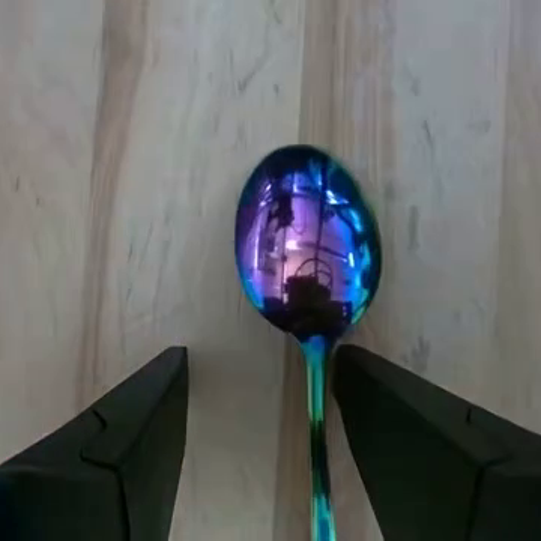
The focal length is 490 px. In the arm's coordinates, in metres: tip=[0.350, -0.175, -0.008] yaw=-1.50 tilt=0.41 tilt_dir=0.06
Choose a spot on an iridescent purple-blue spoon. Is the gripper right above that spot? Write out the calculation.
Iridescent purple-blue spoon: pixel (308, 248)
Where the gripper would land: (259, 360)
Gap right in the image ≈ 0.008 m
Gap up in the image ≈ 0.023 m
Image right, in the arm's axes = (cos(yaw), sin(yaw)) = (cos(-1.50), sin(-1.50)) = (0.071, -0.997)
Image up, in the arm's axes = (-sin(yaw), cos(yaw)) = (0.997, 0.071)
Move = gap right * image right + gap up * image up = 0.008 * (0.071, -0.997) + 0.023 * (0.997, 0.071) = (0.023, -0.006) m
Target = tip + move = (0.350, -0.175) + (0.023, -0.006) = (0.373, -0.181) m
Distance to move = sqrt(0.023^2 + (-0.006)^2) = 0.024 m
Lined up (within 0.02 m)? 0.024 >= 0.02, so no
